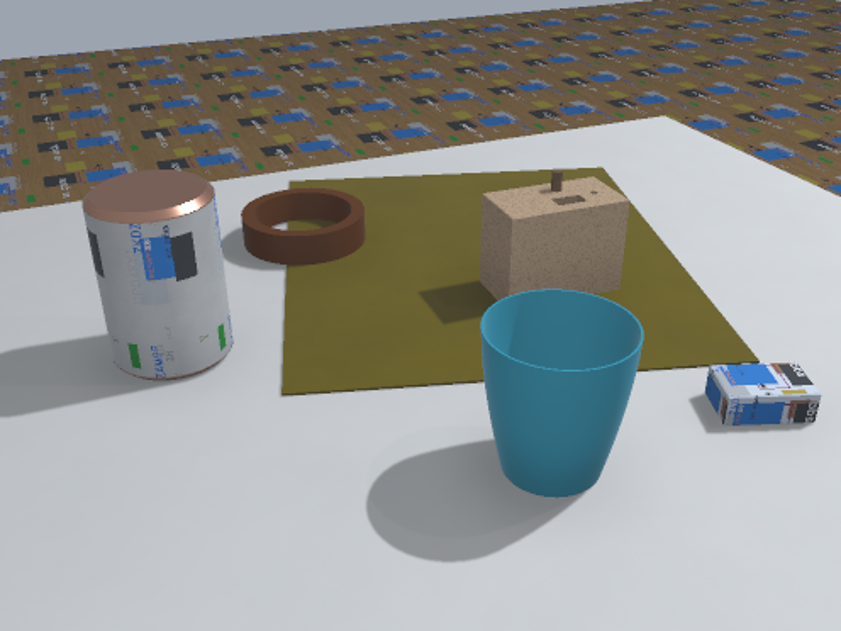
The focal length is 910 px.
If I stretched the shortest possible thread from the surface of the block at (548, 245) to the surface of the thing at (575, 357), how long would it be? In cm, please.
Around 12.3 centimetres.
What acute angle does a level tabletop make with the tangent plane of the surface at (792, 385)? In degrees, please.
Around 1°.
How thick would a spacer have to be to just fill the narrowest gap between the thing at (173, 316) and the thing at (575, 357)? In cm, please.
Around 17.7 centimetres.
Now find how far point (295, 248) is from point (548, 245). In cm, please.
Around 19.1 centimetres.
